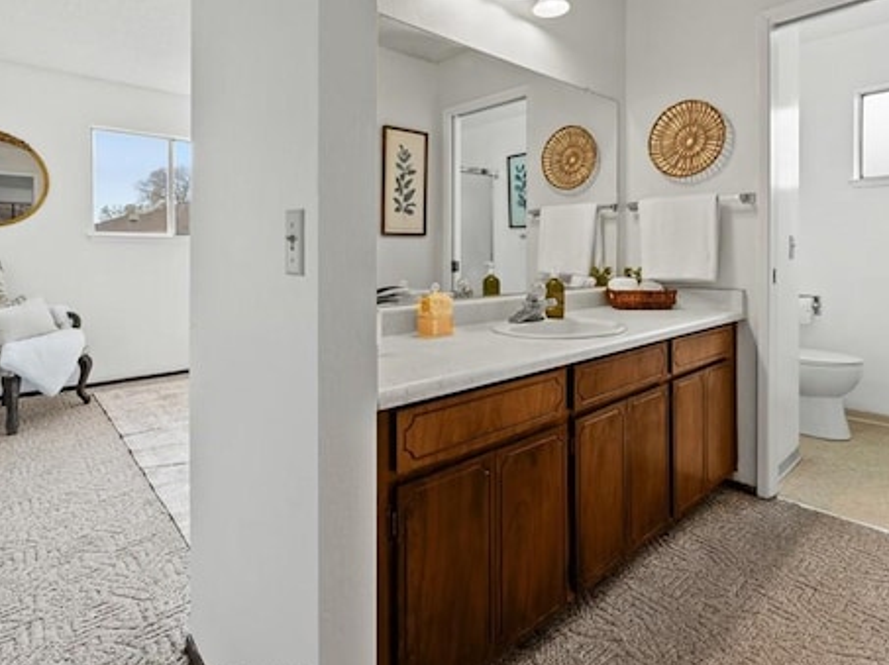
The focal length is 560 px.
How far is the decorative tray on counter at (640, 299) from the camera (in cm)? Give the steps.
Edges: (605, 299), (677, 299)
Actual span ≈ 34.2 cm
Apparent span = 677 - 605 = 72 px
Depth = focal length * actual span / apparent span = 560 * 34.2 / 72 = 266.0 cm
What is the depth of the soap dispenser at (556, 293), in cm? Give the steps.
Edges: (555, 274), (555, 318)
Actual span ≈ 18.2 cm
Apparent span = 318 - 274 = 44 px
Depth = focal length * actual span / apparent span = 560 * 18.2 / 44 = 231.6 cm
